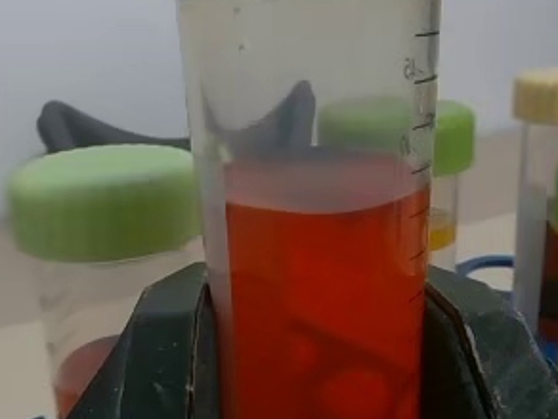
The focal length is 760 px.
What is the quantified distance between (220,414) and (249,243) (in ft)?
0.070

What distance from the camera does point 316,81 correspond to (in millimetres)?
71

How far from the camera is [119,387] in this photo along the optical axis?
0.068 m

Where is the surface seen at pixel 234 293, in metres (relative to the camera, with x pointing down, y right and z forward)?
(0.009, -0.005, 0.079)

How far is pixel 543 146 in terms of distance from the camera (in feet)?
0.682

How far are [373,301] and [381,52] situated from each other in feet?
0.079

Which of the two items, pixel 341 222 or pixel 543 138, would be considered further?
pixel 543 138

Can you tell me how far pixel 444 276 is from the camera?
8.9 cm

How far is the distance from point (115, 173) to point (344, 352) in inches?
2.70

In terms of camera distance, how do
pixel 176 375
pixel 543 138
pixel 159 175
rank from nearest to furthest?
1. pixel 176 375
2. pixel 159 175
3. pixel 543 138

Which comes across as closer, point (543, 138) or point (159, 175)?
point (159, 175)

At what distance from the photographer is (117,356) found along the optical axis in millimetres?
73

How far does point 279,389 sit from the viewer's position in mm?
78

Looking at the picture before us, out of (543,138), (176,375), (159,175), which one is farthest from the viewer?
(543,138)

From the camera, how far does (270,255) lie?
7.5 centimetres

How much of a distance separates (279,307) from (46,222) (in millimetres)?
65

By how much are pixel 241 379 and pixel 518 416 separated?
29 millimetres

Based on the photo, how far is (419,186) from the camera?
3.00 inches

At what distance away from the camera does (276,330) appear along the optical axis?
0.251 feet

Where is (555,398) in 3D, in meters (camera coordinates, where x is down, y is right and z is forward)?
(0.017, 0.024, 0.068)

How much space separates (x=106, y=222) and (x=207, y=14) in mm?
64

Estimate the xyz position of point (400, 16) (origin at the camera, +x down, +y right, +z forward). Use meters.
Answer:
(-0.018, 0.011, 0.072)

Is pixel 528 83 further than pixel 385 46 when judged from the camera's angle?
Yes
